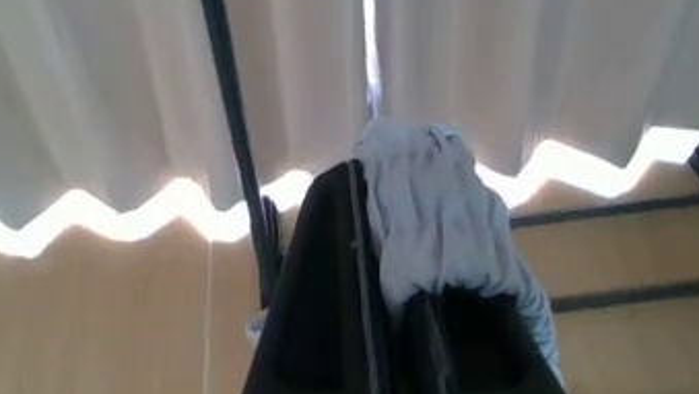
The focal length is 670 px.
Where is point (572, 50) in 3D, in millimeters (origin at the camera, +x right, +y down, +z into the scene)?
(318, -210, 982)

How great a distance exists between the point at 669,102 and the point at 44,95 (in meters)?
0.940

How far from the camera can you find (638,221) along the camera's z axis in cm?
108.6

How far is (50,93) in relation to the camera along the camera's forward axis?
36.43 inches

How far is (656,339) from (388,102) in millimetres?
506

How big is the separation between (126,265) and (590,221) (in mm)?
752

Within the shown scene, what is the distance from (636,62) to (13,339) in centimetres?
101.1

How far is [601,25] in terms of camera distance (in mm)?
948

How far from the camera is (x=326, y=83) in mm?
953

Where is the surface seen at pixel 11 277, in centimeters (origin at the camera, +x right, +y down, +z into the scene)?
(-55.6, 13.2, 107.9)

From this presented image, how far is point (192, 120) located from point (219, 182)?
0.132 metres

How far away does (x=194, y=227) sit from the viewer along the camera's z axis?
1122mm

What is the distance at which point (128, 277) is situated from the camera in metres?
1.065

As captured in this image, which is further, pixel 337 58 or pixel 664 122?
pixel 664 122

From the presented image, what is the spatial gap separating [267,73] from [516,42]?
35.0 cm

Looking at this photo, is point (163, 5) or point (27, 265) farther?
point (27, 265)

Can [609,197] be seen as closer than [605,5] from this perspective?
No

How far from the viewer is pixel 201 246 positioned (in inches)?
43.15

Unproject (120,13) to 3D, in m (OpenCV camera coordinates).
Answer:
(-0.293, -0.235, 0.854)

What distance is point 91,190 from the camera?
108.1 centimetres

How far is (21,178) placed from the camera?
1.058 meters
